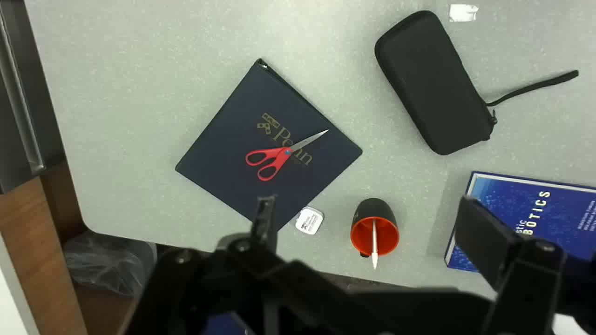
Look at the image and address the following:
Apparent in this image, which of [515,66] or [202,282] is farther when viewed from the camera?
[515,66]

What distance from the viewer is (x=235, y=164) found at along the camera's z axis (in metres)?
0.703

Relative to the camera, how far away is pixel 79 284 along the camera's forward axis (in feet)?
5.250

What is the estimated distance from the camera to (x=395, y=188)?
682 millimetres

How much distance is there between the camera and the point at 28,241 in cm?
96.1

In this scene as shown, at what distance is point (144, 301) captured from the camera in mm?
90

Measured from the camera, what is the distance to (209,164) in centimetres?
71.2

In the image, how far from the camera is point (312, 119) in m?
0.638

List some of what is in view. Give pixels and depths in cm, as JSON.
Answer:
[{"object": "dark binder", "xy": [264, 117], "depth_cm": 64.4}, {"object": "small white box", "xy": [309, 220], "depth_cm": 73.8}, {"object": "pen", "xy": [374, 244], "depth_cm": 65.3}]

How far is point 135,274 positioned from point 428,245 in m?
1.287

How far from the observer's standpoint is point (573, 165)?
23.55 inches

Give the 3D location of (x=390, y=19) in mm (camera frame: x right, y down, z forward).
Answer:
(146, -240, 549)

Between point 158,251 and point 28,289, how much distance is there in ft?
2.059

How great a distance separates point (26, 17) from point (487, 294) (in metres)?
1.129

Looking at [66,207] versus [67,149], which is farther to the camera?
[66,207]

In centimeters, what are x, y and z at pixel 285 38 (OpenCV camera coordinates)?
(-2.4, -22.5, 59.1)

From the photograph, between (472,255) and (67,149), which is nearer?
(472,255)

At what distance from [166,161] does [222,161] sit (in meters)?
0.143
